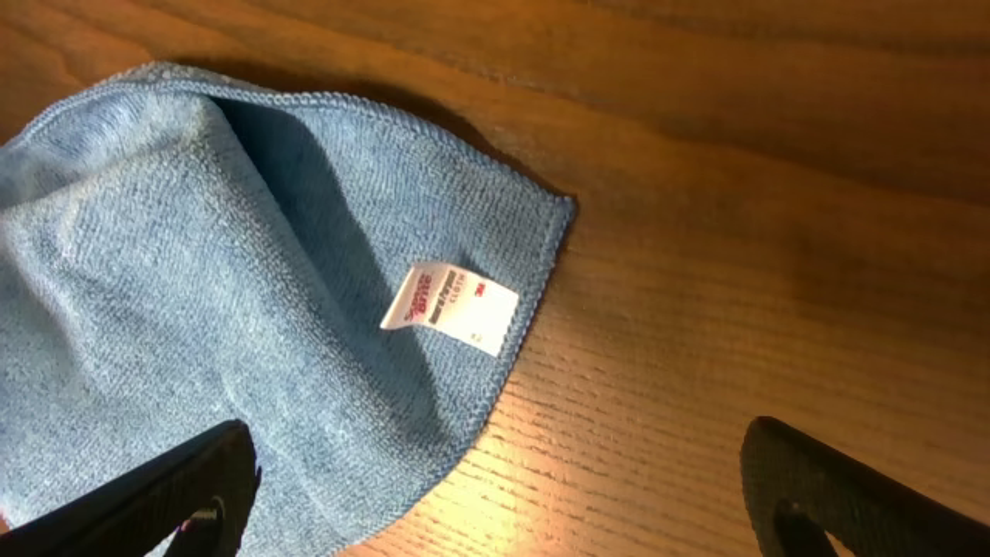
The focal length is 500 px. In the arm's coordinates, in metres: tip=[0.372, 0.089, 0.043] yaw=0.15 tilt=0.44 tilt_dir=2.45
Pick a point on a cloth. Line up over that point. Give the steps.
Cloth: at (225, 208)
Spot straight below the gripper: (546, 378)
Offset right in the picture ~ -0.091 m
Offset up in the picture ~ 0.048 m
Picture right, in the arm's axes = (cos(yaw), sin(yaw)) = (cos(0.15), sin(0.15)) = (0.989, 0.149)
Picture up, in the arm's axes = (-sin(yaw), cos(yaw)) = (-0.149, 0.989)
Move = offset right * picture right + offset up * picture up = -0.091 * (0.989, 0.149) + 0.048 * (-0.149, 0.989) = (-0.097, 0.034) m
New position = tip + move = (0.372, 0.089) + (-0.097, 0.034) = (0.275, 0.123) m
Distance to move = sqrt((-0.097)**2 + 0.034**2) = 0.103 m
Lined up before the move (within 0.02 m)? 0.103 >= 0.02, so no
